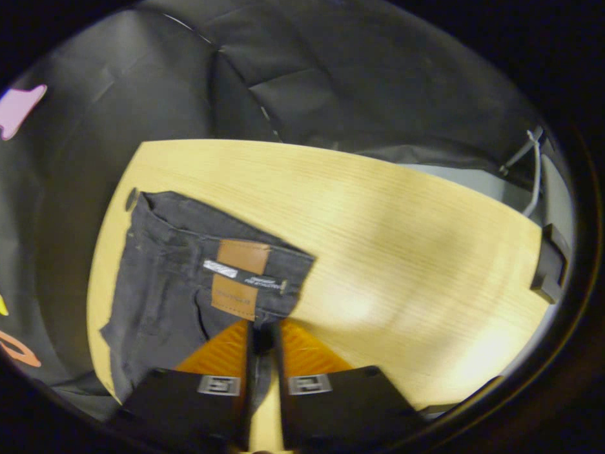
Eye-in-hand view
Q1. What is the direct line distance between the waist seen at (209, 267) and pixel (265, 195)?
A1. 85 mm.

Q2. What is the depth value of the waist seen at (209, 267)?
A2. 161 mm.

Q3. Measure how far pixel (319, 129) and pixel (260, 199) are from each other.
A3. 739 mm.

